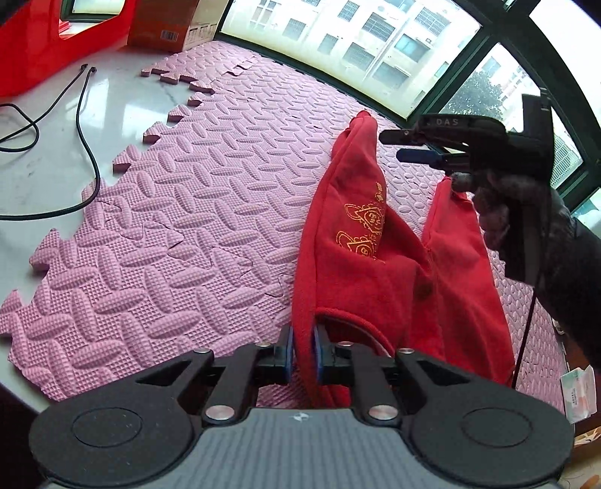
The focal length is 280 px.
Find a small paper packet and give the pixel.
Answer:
[579,391]

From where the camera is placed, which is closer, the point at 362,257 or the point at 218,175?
the point at 362,257

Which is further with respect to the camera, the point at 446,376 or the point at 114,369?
the point at 114,369

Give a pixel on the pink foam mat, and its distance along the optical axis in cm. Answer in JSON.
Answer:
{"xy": [187, 225], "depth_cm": 20.3}

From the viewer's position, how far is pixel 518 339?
14.01 inches

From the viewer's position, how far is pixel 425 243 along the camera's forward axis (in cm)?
32.9

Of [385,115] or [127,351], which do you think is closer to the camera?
[127,351]

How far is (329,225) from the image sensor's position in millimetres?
208

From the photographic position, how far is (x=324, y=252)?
0.623 ft

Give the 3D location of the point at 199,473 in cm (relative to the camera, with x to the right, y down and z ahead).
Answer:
(-2.0, 3.9, 4.0)

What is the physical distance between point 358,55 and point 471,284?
1.980ft

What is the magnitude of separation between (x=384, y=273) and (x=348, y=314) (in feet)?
0.167

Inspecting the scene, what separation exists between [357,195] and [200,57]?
444 millimetres

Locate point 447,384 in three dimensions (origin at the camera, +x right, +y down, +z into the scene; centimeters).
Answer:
(4.6, 3.8, 7.4)

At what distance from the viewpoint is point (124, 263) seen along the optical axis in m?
0.161

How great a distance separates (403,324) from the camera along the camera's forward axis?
0.181m

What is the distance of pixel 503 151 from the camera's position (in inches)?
7.33

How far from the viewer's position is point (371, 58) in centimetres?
55.0

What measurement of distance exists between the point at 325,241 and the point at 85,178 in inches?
8.50
